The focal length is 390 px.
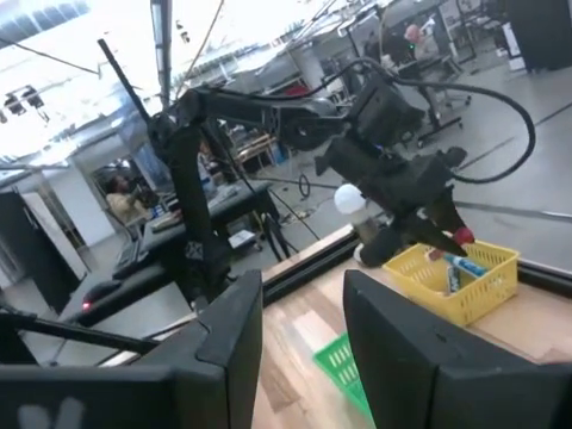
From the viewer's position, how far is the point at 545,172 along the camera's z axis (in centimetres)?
281.2

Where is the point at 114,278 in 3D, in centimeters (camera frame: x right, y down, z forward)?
(-54.3, 20.2, 119.2)

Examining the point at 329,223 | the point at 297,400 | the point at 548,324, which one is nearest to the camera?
the point at 548,324

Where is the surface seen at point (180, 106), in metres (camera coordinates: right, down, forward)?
(-0.159, -0.162, 0.573)

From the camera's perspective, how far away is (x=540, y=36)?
4356mm

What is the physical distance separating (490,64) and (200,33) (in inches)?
130.92

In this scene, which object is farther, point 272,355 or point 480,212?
point 480,212

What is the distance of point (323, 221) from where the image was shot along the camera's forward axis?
3.397 meters

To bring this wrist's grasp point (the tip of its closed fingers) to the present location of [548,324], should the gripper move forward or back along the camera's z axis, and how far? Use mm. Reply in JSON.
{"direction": "forward", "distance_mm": 321}

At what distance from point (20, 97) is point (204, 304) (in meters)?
4.155

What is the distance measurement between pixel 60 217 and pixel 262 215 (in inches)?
131.14

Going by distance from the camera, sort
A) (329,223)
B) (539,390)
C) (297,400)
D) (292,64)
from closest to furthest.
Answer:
(539,390) → (297,400) → (329,223) → (292,64)

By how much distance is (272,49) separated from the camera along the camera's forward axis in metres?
4.295

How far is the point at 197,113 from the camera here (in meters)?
0.566

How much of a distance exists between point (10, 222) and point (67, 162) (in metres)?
0.838

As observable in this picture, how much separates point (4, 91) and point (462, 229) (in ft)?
15.021

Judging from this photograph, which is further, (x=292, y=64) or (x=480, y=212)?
(x=292, y=64)

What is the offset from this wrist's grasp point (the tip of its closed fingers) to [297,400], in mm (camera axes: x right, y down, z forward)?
(9, 216, 375)

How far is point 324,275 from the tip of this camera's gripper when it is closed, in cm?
68.3

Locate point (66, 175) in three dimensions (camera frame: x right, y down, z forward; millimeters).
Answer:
(-2358, -413, 3996)

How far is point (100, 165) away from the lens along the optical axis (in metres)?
4.091

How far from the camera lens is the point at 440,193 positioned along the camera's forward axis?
44.3 centimetres

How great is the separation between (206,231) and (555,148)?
10.883 ft

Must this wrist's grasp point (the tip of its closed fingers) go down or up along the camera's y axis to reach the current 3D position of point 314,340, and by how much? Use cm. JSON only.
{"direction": "down", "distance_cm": 17.4}

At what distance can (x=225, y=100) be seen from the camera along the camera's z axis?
54.4 cm

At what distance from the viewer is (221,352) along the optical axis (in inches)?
2.41

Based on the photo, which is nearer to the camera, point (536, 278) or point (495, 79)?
point (536, 278)
